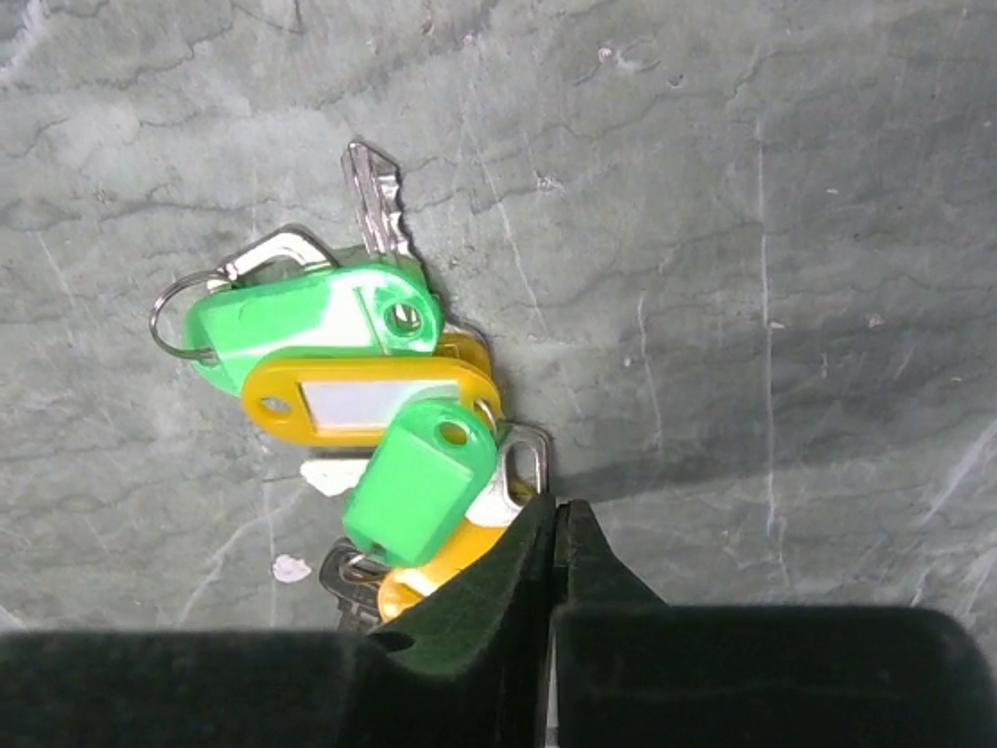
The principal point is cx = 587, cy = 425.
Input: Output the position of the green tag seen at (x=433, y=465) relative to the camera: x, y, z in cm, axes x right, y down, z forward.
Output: (-3.1, 0.8, 14.0)
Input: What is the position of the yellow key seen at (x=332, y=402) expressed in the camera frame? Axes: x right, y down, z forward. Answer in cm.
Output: (-4.9, -0.4, 13.4)
